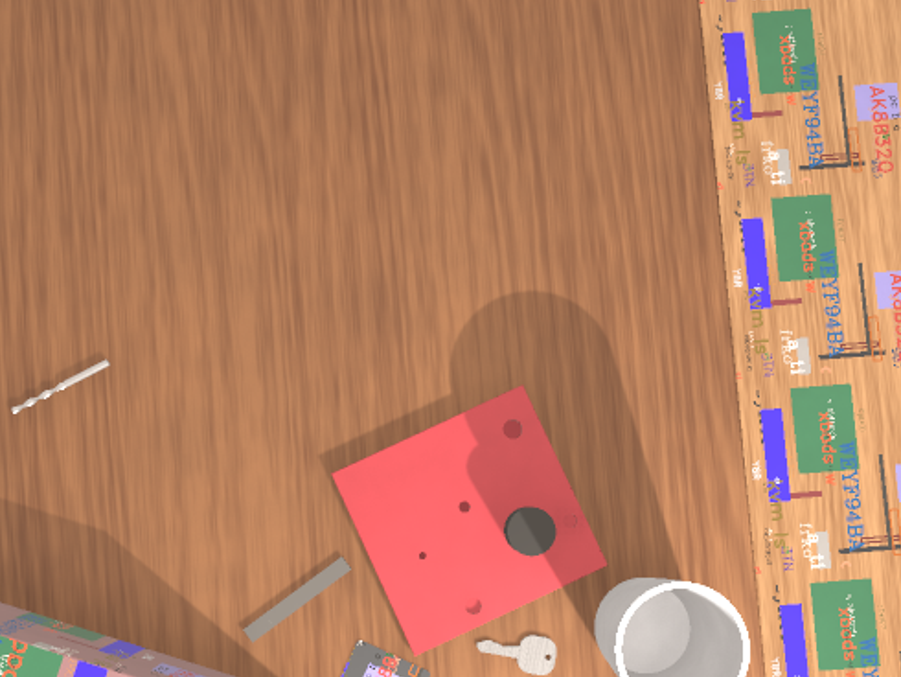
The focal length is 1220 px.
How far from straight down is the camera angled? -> 8°
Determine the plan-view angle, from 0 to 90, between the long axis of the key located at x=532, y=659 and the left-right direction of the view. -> 10°
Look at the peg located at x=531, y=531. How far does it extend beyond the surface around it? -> 0.03 m
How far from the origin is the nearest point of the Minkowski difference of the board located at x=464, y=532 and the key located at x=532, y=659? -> 0.01 m
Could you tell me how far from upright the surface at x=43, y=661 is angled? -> 89°
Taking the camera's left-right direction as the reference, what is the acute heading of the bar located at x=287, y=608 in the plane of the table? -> 37°
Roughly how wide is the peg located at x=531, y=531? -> 0.03 m
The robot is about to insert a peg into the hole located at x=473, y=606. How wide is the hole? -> 0.01 m
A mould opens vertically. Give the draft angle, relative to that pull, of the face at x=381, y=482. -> 90°
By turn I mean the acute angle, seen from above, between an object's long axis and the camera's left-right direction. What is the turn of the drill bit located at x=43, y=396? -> 28°
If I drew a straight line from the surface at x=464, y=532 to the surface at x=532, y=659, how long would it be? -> 0.10 m
